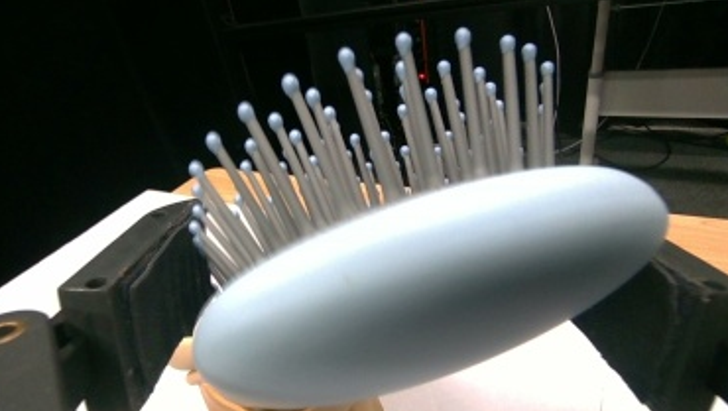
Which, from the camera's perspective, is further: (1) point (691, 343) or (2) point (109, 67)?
(2) point (109, 67)

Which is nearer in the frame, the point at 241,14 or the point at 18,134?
the point at 18,134

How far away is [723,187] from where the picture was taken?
4.835ft

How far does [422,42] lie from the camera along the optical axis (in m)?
1.882

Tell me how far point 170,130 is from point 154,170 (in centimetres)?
13.8

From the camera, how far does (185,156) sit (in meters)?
1.400

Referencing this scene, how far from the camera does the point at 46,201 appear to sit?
1024mm

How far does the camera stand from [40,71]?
979 millimetres

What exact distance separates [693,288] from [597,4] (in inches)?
59.48

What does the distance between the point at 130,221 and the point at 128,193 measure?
34.17 inches

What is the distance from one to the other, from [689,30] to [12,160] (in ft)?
5.922

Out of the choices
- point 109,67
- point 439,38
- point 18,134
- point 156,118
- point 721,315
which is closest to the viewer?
point 721,315

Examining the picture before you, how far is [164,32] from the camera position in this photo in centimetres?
126.7

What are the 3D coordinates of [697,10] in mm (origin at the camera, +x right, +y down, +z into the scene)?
(920, -538, 1230)

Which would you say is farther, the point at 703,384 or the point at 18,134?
the point at 18,134

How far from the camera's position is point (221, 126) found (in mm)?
1442

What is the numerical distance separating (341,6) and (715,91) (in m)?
1.157

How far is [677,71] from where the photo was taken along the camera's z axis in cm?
130.7

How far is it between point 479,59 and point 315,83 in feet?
2.017

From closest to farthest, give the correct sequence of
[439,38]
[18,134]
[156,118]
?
[18,134] < [156,118] < [439,38]

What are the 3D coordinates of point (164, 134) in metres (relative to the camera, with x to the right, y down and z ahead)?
(-0.627, -0.222, 1.313)

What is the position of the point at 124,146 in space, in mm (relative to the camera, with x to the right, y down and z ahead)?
(-690, -170, 1201)

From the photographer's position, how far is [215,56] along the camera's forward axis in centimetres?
130.3
